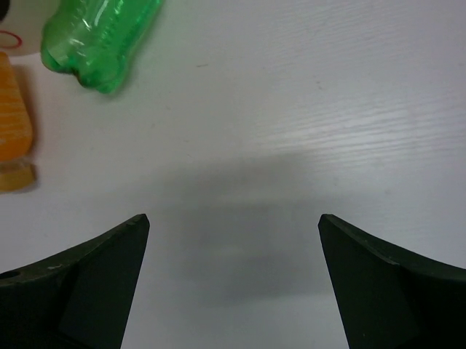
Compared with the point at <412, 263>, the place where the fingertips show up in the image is higher.
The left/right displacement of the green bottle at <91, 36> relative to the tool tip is 10cm left.
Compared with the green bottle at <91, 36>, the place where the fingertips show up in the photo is lower.
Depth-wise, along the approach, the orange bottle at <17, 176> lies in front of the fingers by 9cm.
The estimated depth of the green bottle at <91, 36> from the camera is 21cm.
